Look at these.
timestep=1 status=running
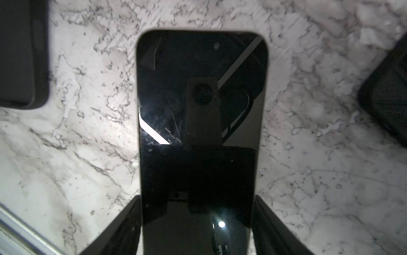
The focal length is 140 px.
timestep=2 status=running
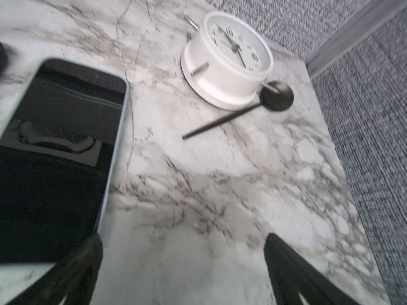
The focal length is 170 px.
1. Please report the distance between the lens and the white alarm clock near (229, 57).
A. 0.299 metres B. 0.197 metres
B.
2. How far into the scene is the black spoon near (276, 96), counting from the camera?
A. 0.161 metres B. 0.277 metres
B.
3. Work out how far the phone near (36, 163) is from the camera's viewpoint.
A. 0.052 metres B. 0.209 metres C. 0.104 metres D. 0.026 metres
C.
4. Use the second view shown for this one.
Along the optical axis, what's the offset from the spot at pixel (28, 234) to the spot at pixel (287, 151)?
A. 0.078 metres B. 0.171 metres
B.
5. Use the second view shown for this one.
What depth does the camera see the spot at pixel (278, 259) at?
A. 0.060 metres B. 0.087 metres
B.
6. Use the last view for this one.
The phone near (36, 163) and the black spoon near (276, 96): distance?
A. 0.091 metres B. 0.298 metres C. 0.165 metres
B.
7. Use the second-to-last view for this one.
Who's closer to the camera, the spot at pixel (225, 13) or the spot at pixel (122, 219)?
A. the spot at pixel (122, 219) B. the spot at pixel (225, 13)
A.
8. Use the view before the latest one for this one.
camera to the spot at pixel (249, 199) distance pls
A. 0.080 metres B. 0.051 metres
A.
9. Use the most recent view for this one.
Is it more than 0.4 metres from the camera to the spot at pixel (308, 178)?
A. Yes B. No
B.
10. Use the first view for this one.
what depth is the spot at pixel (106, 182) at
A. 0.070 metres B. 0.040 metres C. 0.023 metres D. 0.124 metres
D.
